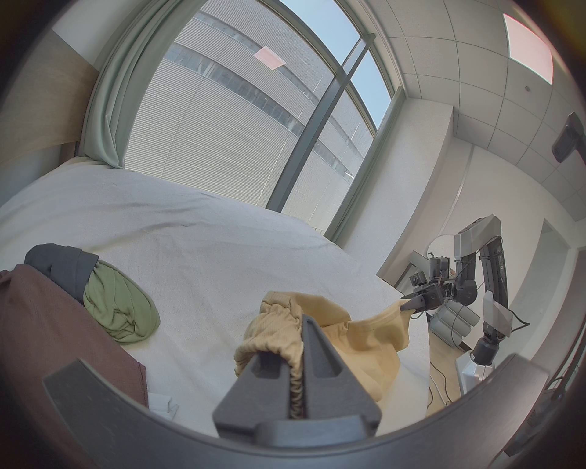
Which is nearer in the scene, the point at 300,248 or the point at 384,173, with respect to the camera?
the point at 300,248

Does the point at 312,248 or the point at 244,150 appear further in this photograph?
the point at 244,150

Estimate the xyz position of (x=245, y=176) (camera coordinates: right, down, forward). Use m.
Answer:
(-0.409, -0.497, 1.286)

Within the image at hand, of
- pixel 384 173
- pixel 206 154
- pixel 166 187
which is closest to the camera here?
pixel 166 187

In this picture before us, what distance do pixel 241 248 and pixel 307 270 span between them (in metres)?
0.273

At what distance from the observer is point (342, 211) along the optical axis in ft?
6.697

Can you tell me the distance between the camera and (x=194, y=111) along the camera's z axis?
2.513 ft

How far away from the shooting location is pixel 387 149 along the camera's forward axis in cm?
185.4

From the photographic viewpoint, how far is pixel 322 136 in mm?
1440

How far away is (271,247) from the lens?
2.204ft

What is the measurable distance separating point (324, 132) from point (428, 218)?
198.8 centimetres

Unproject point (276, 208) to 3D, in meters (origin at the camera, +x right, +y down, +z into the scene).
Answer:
(-0.155, -0.257, 1.515)

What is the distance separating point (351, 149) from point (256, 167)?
4.196 feet

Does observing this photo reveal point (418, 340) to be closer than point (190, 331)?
No

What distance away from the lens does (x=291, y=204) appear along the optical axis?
64.66 inches

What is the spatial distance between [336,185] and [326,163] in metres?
0.382

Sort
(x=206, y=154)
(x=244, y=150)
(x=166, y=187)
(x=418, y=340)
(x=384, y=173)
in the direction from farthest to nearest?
(x=384, y=173), (x=244, y=150), (x=206, y=154), (x=166, y=187), (x=418, y=340)

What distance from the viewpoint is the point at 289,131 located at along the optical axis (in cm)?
130.6

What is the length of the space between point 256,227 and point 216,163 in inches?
26.76

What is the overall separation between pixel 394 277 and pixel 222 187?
8.629 feet

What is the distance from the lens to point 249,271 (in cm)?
44.1

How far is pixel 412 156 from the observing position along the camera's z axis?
165.5 cm

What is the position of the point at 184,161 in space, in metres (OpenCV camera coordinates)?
(-0.748, -0.503, 0.899)
